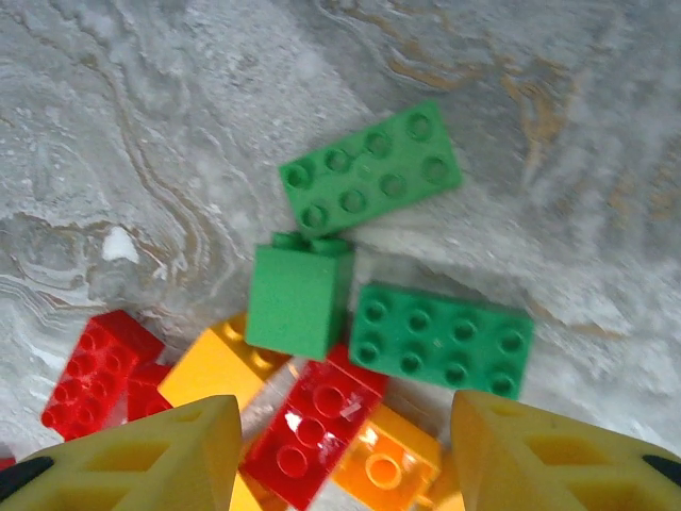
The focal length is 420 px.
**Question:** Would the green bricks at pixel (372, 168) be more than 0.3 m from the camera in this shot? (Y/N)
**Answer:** N

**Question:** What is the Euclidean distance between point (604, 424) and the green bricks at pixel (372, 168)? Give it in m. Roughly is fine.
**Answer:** about 0.13 m

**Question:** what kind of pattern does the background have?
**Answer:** it has swirling, marble-like veins and wavy lines.

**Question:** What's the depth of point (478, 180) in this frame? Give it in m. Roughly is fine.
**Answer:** about 0.16 m

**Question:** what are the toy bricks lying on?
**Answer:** a grey stone-look surface

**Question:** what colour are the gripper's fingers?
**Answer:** yellow

